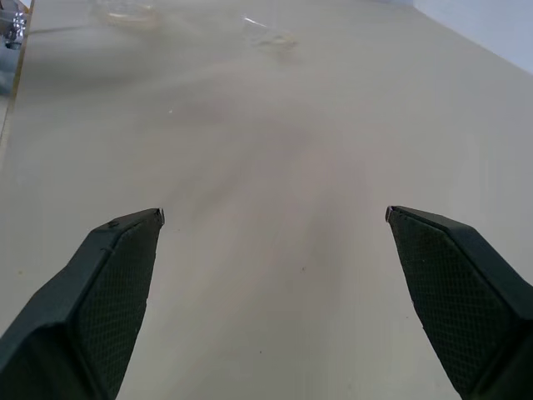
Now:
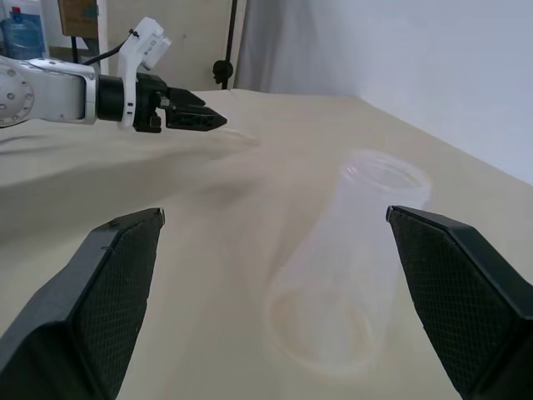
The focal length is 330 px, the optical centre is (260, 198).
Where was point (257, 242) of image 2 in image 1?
[279, 117]
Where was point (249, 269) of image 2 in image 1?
[269, 136]
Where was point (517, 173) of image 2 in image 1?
out of view
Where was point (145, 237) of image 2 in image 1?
on the gripper
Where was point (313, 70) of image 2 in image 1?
out of view
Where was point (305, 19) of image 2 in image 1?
out of view
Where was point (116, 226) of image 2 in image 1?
on the gripper
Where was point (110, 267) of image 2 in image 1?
on the gripper
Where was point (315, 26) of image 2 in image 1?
out of view
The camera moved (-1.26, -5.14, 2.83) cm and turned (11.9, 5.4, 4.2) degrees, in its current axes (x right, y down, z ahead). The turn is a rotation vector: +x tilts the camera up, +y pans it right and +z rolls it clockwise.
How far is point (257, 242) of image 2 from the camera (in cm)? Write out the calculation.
Same point in image 1: (279, 117)
Lens distortion: small
With the camera's turn undone = (279, 117) rotated by (-11.9, -5.4, -4.2) degrees = (244, 187)
Parallax in y = 187 - 242 = -55 px
Pixels from centre = 187 - 198 = -11 px
Depth = (focal length · move down - pixels from centre · move ahead) / parallax = (330 · (-5.14) - (-11) · 2.83) / (-55) = (-1696.2 - (-31.13)) / (-55) = -1665.07 / (-55) = 30.3 cm
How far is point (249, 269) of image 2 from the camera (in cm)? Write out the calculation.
Same point in image 1: (269, 136)
Lens distortion: small
With the camera's turn undone = (269, 136) rotated by (-11.9, -5.4, -4.2) degrees = (236, 206)
Parallax in y = 206 - 269 = -63 px
Pixels from centre = 206 - 198 = 8 px
Depth = (focal length · move down - pixels from centre · move ahead) / parallax = (330 · (-5.14) - 8 · 2.83) / (-63) = (-1696.2 - 22.64) / (-63) = -1718.84 / (-63) = 27.3 cm
